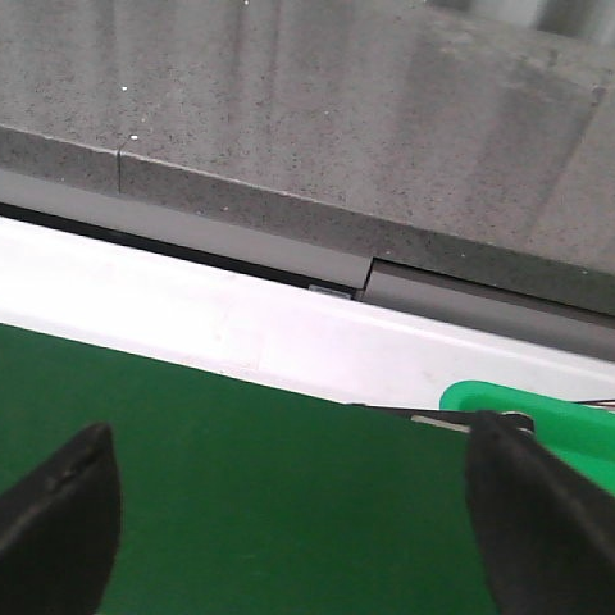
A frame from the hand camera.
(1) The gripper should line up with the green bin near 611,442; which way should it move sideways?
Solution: right
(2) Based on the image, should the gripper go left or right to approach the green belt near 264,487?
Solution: left
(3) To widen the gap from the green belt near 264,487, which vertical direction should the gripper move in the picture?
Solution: up
